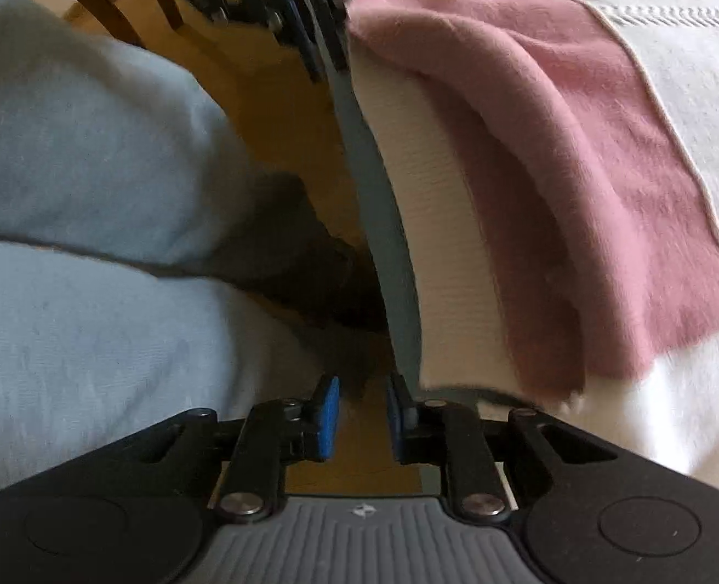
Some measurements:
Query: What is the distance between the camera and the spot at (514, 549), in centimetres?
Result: About 4.6 centimetres
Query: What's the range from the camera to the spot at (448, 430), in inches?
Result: About 3.3 inches
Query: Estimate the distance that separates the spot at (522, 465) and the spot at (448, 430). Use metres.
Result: About 0.018 metres
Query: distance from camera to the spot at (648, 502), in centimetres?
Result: About 4.9 centimetres
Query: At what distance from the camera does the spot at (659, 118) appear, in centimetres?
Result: About 15.9 centimetres
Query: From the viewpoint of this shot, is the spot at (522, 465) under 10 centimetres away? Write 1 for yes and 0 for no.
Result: 1
